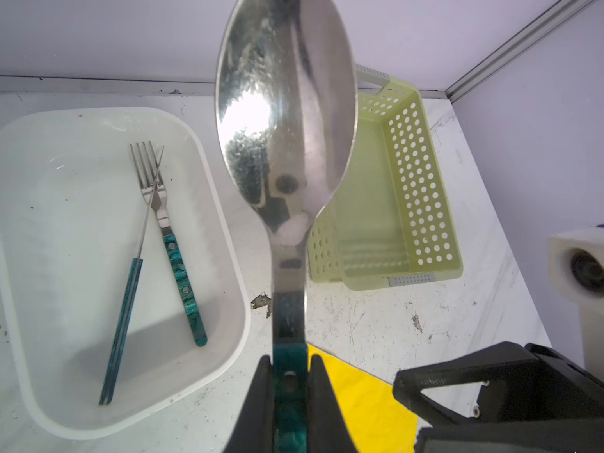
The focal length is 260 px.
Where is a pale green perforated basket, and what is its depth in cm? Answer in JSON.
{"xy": [383, 240], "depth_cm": 42.7}
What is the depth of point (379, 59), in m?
0.469
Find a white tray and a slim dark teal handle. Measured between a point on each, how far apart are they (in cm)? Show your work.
White tray: pixel (66, 206), depth ~ 26.0 cm
Slim dark teal handle: pixel (170, 240), depth ~ 28.2 cm
Gap across the image ~ 9.9 cm
Depth gap = 28.2 - 26.0 = 2.2 cm
Total distance = sqrt(gap across the image**2 + depth gap**2) = sqrt(9.9**2 + 2.2**2) = 10.1 cm
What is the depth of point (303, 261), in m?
0.090
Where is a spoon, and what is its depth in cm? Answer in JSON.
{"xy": [287, 105], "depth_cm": 8.2}
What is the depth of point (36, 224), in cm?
24.1
